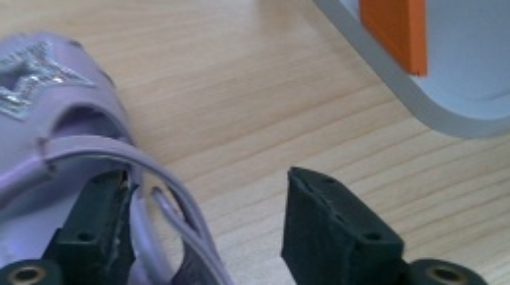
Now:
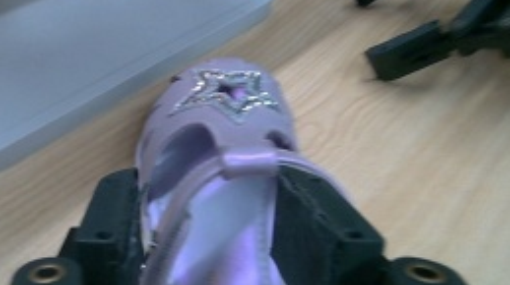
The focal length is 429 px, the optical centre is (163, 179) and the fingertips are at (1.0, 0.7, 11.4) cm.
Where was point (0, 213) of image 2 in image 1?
[500, 190]
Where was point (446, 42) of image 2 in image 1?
out of view
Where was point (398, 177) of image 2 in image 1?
out of view
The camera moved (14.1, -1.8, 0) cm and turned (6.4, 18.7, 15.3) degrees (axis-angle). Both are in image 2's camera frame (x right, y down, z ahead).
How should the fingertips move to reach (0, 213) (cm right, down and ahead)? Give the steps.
In image 1: (500, 190)
Lens distortion: small
Without the rotation = (500, 190) rotated by (-6.4, -18.7, -15.3) degrees = (314, 174)
Parallax in x = 314 − 0 = 314 px
Pixels from centre = 314 − 163 = 151 px
Depth = (focal length × move right − pixels from centre × move ahead) ÷ parallax = (429 × 14.1 − 151 × 0) ÷ 314 = (6048.9 − 0) ÷ 314 = 6048.9 ÷ 314 = 19.3 cm
Right of the camera = (x − centre x) × depth ÷ focal length = (0 − 163) × 19.3 ÷ 429 = -7.3 cm
Down from the camera = (y − centre y) × depth ÷ focal length = (213 − 179) × 19.3 ÷ 429 = 1.5 cm
Offset = (right, down, depth) − fingertips = (-7.3, 1.5, 19.3) − (1.0, 0.7, 11.4) = (-8.3, 0.8, 7.9) cm
Between the fingers? no
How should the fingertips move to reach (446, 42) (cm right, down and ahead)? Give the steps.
In image 1: out of view, so can't triangulate
Estimated depth ≈ 22.9 cm
Right of the camera = (x − centre x) × depth ÷ focal length = (446 − 163) × 22.9 ÷ 429 = 15.1 cm
Down from the camera = (y − centre y) × depth ÷ focal length = (42 − 179) × 22.9 ÷ 429 = -7.3 cm
Offset = (right, down, depth) − fingertips = (15.1, -7.3, 22.9) − (1.0, 0.7, 11.4) = (14.1, -8.0, 11.5) cm
Between the fingers? no
